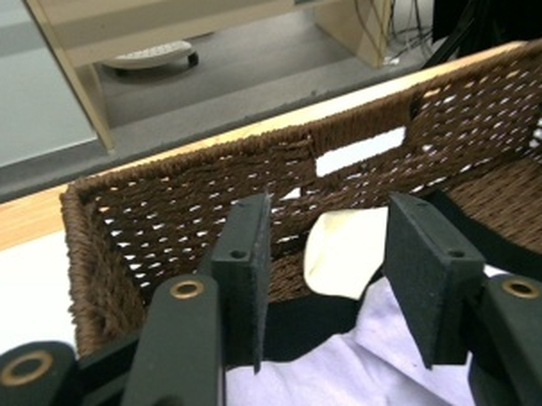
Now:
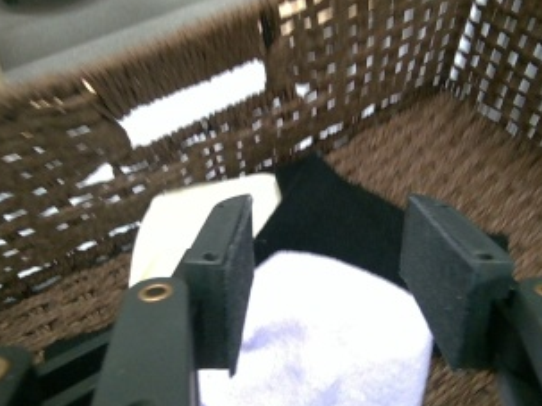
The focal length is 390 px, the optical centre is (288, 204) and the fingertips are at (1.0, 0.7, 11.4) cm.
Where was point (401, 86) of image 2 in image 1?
[492, 151]
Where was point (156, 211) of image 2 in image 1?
[321, 224]
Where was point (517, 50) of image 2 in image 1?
out of view
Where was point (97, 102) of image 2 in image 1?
[311, 145]
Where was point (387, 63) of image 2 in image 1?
[485, 134]
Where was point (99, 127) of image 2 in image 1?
[305, 162]
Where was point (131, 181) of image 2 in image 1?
[311, 200]
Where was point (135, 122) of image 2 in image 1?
[324, 160]
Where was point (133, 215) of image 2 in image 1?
[301, 226]
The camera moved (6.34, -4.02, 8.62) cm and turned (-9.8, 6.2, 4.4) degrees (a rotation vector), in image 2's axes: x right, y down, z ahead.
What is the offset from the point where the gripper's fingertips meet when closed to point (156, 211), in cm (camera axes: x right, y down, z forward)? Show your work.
Match in image 1: (321, 224)
Lens distortion: small
Without the rotation = (321, 224) rotated by (9.8, -6.2, -4.4) degrees = (278, 156)
Shift in x = 278 - 156 = 122 px
Pixels from centre = 278 - 288 = -10 px
Depth = (focal length * move right - pixels from centre * move ahead) / shift = (390 * 6.34 - (-10) * 8.62) / 122 = (2472.6 - (-86.2)) / 122 = 2558.8 / 122 = 21.0 cm
Right of the camera = (x - centre x) * depth / focal length = (156 - 288) * 21.0 / 390 = -7.1 cm
Down from the camera = (y - centre y) * depth / focal length = (211 - 204) * 21.0 / 390 = 0.4 cm
Offset = (right, down, depth) - fingertips = (-7.1, 0.4, 21.0) - (1.0, 0.7, 11.4) = (-8.1, -0.3, 9.6) cm
Between the fingers? no
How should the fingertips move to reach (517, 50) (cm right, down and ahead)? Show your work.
Match in image 1: out of view, so can't triangulate
Estimated depth: about 23.4 cm
Right of the camera: about 13.9 cm
Down from the camera: about -9.3 cm
Offset = (right, down, depth) - fingertips = (13.9, -9.3, 23.4) - (1.0, 0.7, 11.4) = (12.9, -10.0, 12.0) cm
Between the fingers? no
